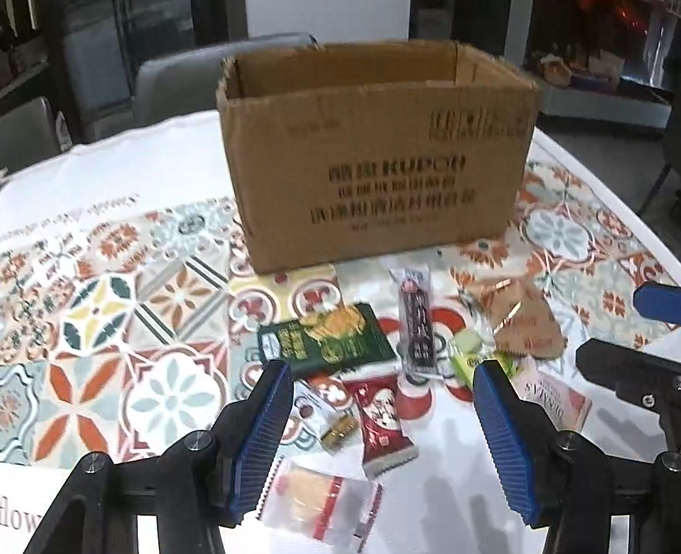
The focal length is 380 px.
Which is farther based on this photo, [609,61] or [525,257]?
[609,61]

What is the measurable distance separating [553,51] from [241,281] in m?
2.68

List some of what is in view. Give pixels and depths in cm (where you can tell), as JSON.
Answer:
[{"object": "green packet", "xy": [325, 342], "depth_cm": 25.5}, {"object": "red packet", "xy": [380, 421], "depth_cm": 20.6}, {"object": "open cardboard box", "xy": [376, 159], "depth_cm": 25.0}, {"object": "clear cracker bag", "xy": [319, 496]}, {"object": "patterned tablecloth", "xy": [78, 320], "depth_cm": 29.1}, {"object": "brown triangular pack", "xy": [523, 323], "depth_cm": 22.9}]

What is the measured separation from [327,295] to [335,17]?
125.1cm

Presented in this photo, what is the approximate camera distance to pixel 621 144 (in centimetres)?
206.9

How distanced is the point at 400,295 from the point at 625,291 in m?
0.22

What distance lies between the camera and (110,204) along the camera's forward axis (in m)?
0.42

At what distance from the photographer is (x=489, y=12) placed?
2240 mm

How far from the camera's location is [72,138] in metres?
1.28

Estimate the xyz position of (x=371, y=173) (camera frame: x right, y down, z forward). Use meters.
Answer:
(0.021, -0.072, 0.258)

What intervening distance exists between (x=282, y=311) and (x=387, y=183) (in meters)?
0.12

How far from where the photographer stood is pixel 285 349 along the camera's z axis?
0.822 feet

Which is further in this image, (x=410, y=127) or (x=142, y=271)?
(x=142, y=271)

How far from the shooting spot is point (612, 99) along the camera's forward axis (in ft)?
6.02

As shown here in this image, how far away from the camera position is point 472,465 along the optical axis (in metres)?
0.20

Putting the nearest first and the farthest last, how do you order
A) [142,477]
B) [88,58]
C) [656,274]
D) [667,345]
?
[142,477]
[667,345]
[656,274]
[88,58]

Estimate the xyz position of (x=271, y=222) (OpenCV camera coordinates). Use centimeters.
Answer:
(-5.1, -3.9, 27.5)

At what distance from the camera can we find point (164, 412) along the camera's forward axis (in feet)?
0.76
